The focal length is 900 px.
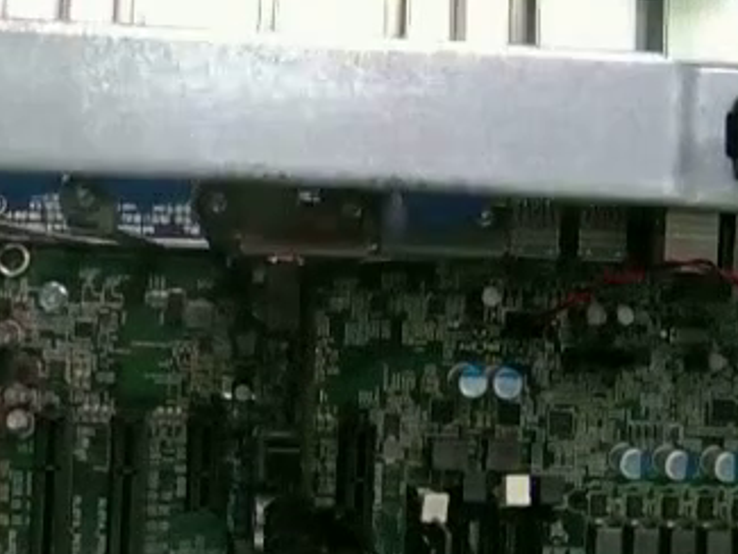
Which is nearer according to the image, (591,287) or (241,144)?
(241,144)

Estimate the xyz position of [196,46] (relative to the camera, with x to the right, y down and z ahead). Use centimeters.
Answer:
(-1.8, -2.4, 9.3)

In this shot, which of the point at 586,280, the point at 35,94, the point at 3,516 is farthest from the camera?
the point at 586,280

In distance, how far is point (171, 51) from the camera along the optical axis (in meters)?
0.092

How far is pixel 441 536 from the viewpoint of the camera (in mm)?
242

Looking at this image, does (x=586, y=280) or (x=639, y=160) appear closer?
(x=639, y=160)

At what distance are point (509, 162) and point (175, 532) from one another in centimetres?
17.6

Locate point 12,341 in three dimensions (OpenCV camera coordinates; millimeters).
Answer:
(-96, 18, 233)

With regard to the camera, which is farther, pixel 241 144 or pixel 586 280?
pixel 586 280

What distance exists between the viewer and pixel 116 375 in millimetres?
238

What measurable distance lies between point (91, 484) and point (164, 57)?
0.173 metres

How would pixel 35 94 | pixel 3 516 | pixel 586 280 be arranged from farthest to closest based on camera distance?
1. pixel 586 280
2. pixel 3 516
3. pixel 35 94

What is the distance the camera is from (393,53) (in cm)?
9.7

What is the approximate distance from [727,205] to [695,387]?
170 mm

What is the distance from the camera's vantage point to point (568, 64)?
10.0 cm

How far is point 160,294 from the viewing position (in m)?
0.240

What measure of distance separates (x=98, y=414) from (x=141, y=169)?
6.29 inches

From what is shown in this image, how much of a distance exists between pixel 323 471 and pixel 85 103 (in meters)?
0.170

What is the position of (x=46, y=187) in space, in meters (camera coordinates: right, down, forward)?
(-0.048, -0.013, 0.127)

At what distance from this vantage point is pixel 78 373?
0.236 metres

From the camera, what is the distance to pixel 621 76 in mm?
101

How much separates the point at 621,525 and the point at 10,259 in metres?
0.183

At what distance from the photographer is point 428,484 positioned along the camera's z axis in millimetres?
250
